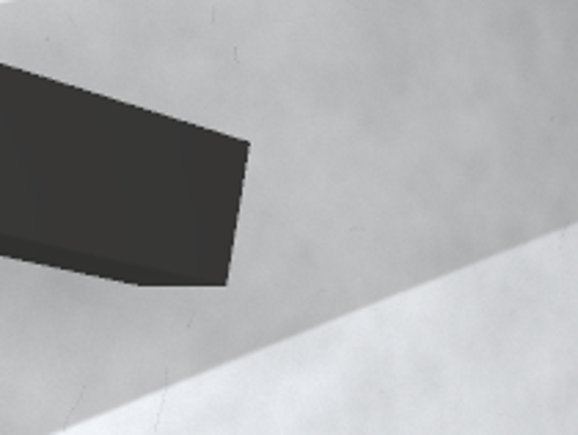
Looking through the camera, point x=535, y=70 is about 42.6 cm away.
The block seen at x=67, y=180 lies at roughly 24.2 cm from the camera.
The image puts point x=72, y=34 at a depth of 30.5 cm.
